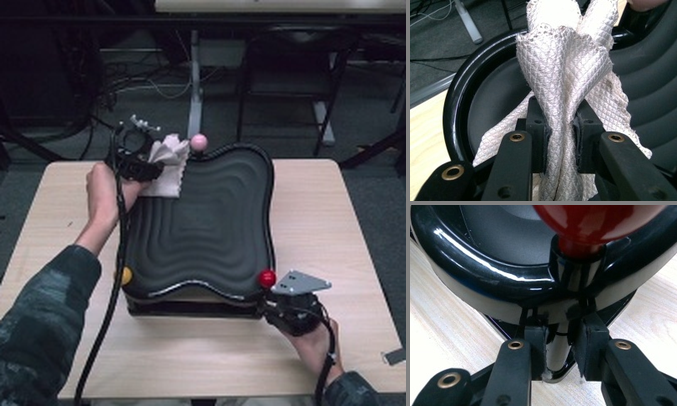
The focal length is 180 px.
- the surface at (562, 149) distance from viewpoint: 8.5 centimetres
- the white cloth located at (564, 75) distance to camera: 8.6 centimetres
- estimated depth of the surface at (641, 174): 5.5 centimetres
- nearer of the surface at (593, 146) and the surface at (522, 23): The surface at (593, 146)
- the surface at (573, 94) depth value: 9.2 centimetres
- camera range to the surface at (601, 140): 7.2 centimetres
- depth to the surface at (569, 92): 9.2 centimetres
